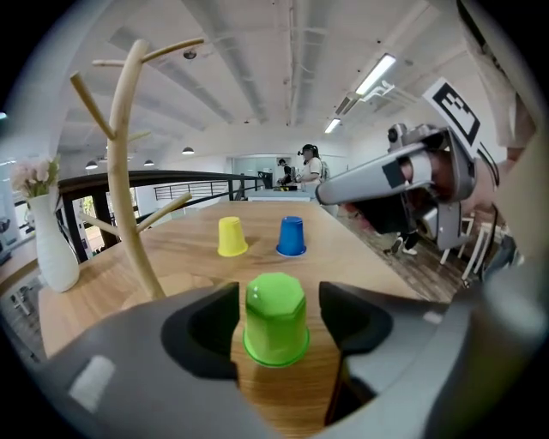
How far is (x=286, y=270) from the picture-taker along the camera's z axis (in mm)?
233

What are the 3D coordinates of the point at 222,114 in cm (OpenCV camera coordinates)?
(-216.4, -415.3, 406.9)

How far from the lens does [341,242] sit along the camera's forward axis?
340 millimetres

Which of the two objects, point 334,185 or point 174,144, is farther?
point 174,144

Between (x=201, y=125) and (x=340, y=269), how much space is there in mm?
7295

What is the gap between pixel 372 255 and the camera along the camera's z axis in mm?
262

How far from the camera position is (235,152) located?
5.391 meters

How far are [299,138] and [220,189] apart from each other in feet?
14.459

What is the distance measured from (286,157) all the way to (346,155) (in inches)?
113.83

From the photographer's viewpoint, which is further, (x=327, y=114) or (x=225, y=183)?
(x=225, y=183)

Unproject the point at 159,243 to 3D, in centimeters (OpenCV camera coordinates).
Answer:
(-35.9, 7.6, 31.3)

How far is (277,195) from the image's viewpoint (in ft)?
5.362

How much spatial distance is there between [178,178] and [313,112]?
5226 millimetres

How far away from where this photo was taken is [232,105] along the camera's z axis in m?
3.673

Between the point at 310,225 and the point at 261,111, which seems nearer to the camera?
the point at 310,225

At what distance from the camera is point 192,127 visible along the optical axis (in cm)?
434.9

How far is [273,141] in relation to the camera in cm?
526.3
